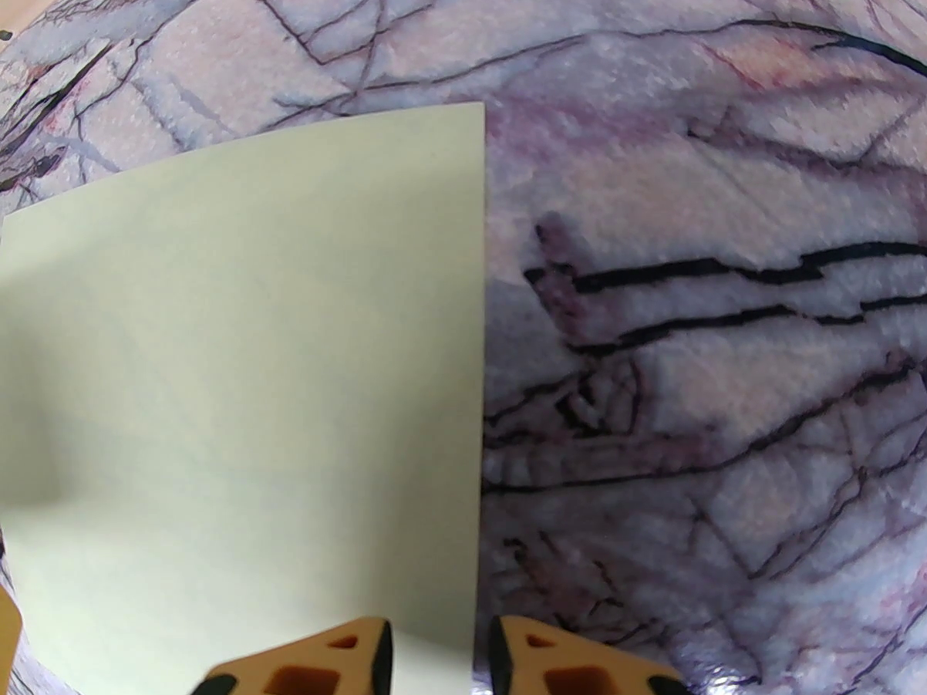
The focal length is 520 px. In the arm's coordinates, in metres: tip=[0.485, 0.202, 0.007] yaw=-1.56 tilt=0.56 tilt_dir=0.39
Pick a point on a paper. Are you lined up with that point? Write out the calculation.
Paper: pixel (241, 335)
Where the gripper would land: (465, 586)
Error right in the picture ≈ -0.051 m
Error up in the picture ≈ 0.052 m
Picture right, in the arm's axes = (cos(yaw), sin(yaw)) = (cos(-1.56), sin(-1.56)) = (0.011, -1.000)
Picture up, in the arm's axes = (-sin(yaw), cos(yaw)) = (1.000, 0.011)
Move = error right × picture right + error up × picture up = -0.051 × (0.011, -1.000) + 0.052 × (1.000, 0.011) = (0.051, 0.052) m
New position = tip + move = (0.485, 0.202) + (0.051, 0.052) = (0.536, 0.254) m
Distance to move = √(0.051² + 0.052²) = 0.073 m
Lined up (within 0.02 m)? 0.073 ≥ 0.02, so no
